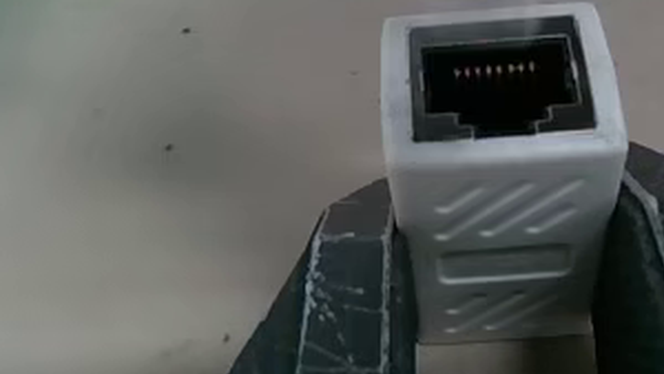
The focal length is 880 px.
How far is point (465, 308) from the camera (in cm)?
9.1
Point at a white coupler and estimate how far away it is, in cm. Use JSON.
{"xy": [501, 167], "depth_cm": 7.7}
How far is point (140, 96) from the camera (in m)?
0.123
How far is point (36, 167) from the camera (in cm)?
11.7
